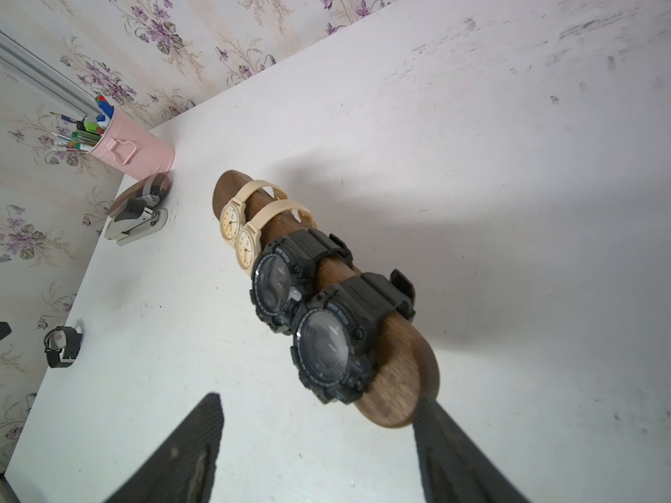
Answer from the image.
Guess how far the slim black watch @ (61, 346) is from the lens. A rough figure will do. 47 cm.
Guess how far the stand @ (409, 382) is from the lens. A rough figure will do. 14 cm.
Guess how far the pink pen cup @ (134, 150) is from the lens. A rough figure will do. 48 cm.
